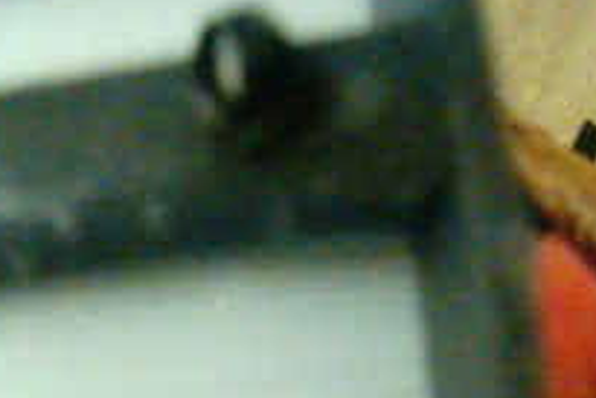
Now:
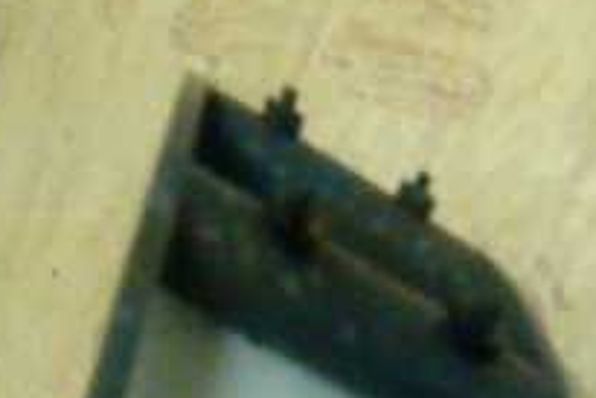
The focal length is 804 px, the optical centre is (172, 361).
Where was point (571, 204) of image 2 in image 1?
out of view
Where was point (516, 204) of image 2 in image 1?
out of view
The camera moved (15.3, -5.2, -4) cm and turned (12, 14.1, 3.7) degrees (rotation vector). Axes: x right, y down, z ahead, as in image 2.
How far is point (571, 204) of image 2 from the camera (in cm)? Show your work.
Same point in image 1: out of view, so can't triangulate
Depth ≈ 8.3 cm
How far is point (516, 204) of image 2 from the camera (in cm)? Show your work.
Same point in image 1: out of view, so can't triangulate
Depth ≈ 8.9 cm
